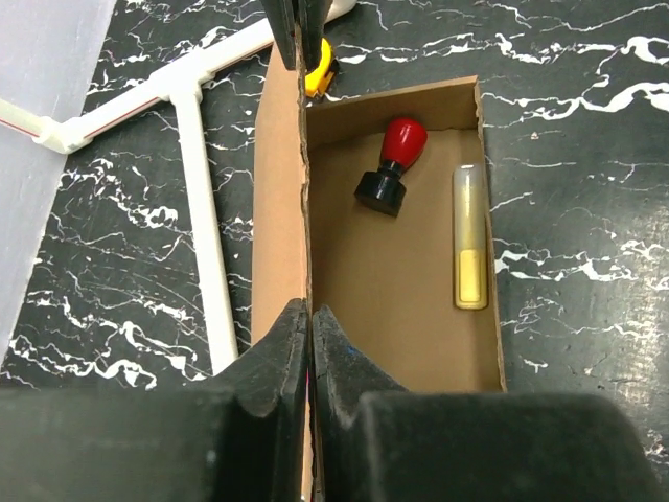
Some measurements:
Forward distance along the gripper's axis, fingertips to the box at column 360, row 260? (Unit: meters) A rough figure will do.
The box at column 360, row 260: 0.17 meters.
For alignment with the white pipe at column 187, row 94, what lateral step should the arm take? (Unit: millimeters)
Maybe 137 millimeters to the left.
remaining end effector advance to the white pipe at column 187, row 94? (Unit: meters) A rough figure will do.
The white pipe at column 187, row 94 is 0.36 meters ahead.
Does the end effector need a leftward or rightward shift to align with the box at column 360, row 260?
Right!
